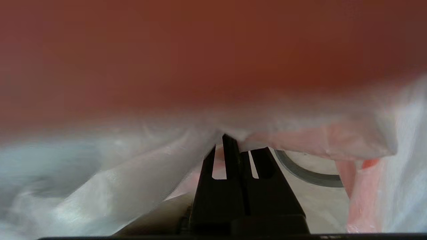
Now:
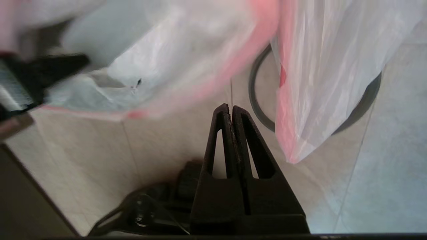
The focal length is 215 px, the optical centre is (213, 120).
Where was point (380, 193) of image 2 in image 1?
out of view
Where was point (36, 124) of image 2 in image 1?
out of view
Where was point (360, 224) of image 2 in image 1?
out of view
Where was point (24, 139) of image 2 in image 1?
out of view
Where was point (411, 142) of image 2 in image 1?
out of view
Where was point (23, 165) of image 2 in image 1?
out of view
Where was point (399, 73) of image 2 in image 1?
out of view
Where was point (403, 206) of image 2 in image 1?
out of view
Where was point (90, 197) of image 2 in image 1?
out of view
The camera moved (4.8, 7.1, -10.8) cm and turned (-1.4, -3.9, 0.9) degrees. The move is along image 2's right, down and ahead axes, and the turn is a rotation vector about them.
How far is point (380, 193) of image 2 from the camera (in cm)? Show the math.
Same point in image 1: out of view, so can't triangulate
Estimated depth: about 56.0 cm
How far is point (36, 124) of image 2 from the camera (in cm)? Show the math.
Same point in image 1: out of view, so can't triangulate
Estimated depth: about 65.2 cm
